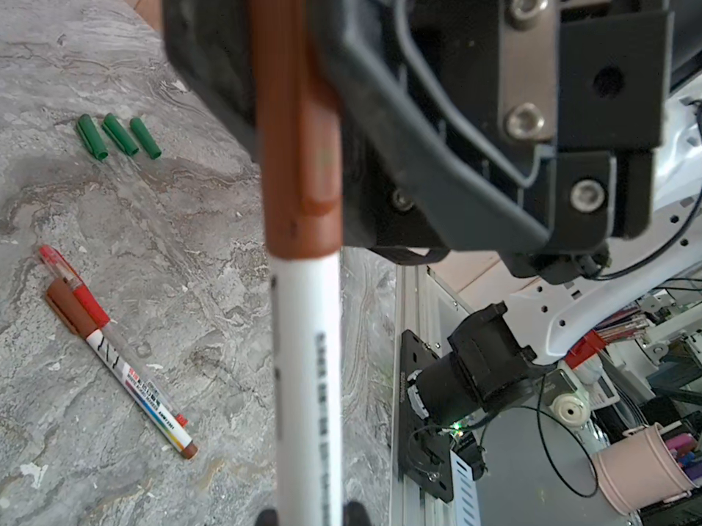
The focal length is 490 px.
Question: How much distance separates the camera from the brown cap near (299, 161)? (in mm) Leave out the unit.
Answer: 62

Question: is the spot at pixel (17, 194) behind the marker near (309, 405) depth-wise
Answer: yes

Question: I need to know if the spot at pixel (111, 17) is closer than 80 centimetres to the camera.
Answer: yes

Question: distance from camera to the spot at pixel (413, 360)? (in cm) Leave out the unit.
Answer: 59.7

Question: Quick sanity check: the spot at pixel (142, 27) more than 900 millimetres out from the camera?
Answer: no

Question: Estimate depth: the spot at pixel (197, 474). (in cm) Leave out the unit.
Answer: 31.9

